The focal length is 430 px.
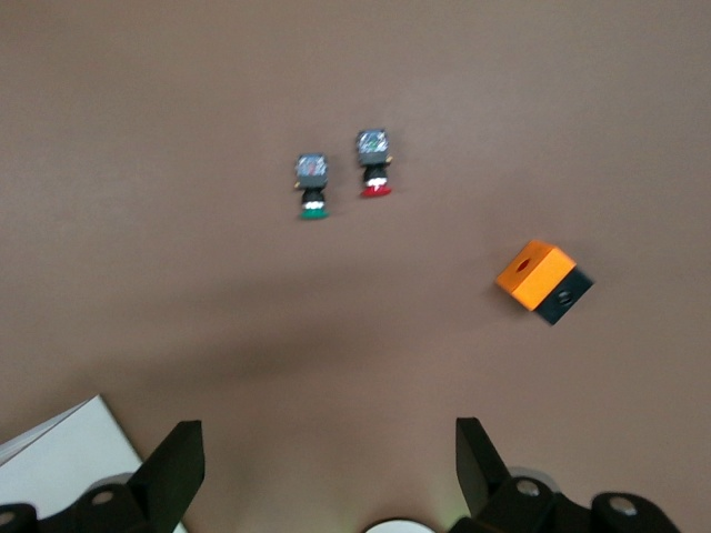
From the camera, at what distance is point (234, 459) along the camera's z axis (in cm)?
63.9

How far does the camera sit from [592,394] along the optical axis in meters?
0.597

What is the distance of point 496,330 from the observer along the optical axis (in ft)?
1.922

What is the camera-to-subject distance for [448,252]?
1.862ft

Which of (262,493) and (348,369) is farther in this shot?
(262,493)

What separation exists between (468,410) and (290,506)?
310 millimetres

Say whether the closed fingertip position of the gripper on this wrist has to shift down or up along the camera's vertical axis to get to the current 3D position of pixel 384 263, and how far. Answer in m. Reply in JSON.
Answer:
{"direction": "up", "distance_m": 0.066}

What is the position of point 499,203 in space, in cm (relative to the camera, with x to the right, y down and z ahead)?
(18.2, -8.3, 55.2)

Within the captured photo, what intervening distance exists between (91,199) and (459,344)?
0.536 metres

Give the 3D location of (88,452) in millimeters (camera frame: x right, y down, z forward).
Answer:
(-355, 242, 559)

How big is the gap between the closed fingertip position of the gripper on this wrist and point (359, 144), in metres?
0.419

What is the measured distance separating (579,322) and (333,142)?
15.97 inches

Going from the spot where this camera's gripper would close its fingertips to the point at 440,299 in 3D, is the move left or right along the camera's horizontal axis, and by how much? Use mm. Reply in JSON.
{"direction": "right", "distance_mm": 122}

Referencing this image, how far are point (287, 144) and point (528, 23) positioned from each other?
32.6 centimetres

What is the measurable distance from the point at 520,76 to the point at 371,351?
402 mm

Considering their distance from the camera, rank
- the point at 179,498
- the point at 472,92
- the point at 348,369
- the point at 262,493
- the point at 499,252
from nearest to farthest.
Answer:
the point at 179,498
the point at 472,92
the point at 499,252
the point at 348,369
the point at 262,493

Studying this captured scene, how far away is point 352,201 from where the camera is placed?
0.560 meters

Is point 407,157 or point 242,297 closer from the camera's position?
point 407,157

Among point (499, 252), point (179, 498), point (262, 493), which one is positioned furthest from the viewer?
point (262, 493)

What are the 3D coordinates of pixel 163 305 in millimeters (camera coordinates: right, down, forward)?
(-271, 53, 598)

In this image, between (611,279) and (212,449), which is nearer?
(611,279)

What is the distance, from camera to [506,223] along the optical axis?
557 mm

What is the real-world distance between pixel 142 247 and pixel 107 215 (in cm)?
6.2

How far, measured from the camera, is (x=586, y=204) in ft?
1.797

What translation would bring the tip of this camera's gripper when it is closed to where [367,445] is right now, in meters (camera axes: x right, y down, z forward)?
(0.024, 0.200, 0.464)

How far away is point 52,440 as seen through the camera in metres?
0.520

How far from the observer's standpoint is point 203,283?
589 millimetres
